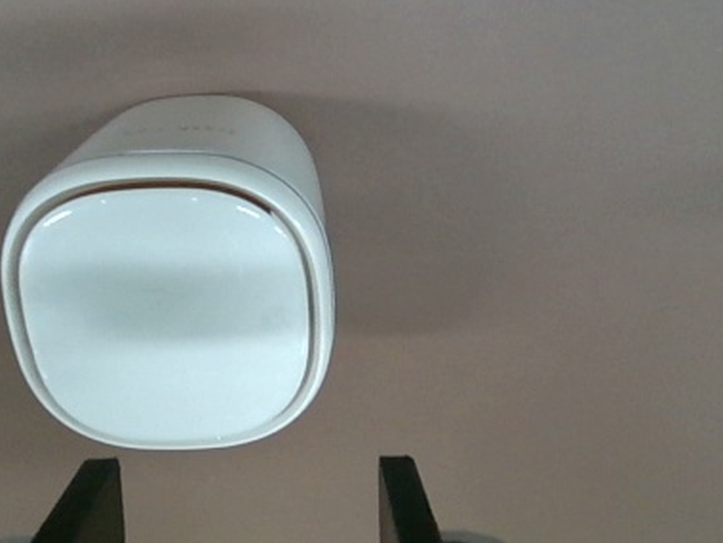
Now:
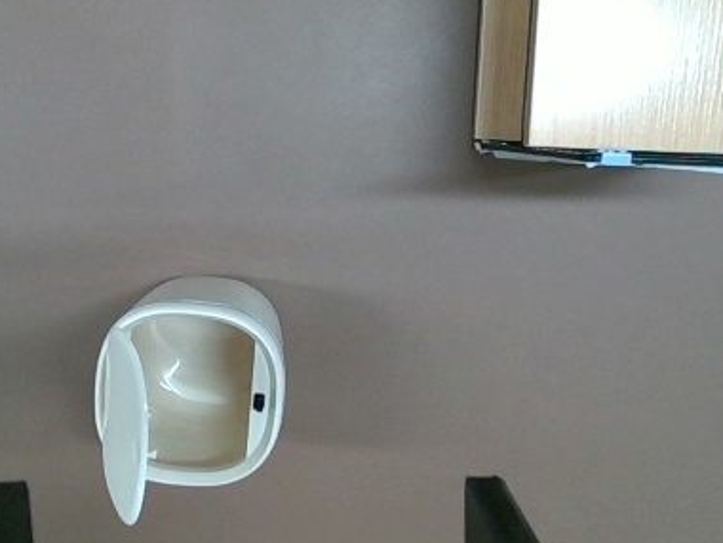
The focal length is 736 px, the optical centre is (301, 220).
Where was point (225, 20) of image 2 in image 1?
out of view
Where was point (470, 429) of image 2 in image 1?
[592, 305]
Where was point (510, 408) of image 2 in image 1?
[654, 275]
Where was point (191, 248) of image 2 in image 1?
[163, 54]
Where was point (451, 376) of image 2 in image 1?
[570, 233]
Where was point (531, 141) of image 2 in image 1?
out of view
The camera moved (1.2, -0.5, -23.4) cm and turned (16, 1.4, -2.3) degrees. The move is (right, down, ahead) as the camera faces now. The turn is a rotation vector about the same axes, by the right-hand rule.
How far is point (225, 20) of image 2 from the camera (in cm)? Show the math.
Match in image 1: out of view, so can't triangulate
Estimated depth ≈ 61.9 cm
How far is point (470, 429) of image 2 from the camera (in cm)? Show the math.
Match in image 1: (592, 305)
Lens distortion: small
Corrected for the turn = (592, 305) rotated by (-16, -1.4, 2.3) degrees = (585, 537)
Disparity in x = 585 − 470 = 115 px
Pixels from centre = 585 − 301 = 284 px
Depth = (focal length × move right − pixels from centre × move ahead) ÷ disparity = (736 × 1.2 − 284 × (-23.4)) ÷ 115 = (883.2 − (-6645.6)) ÷ 115 = 7528.8 ÷ 115 = 65.5 cm
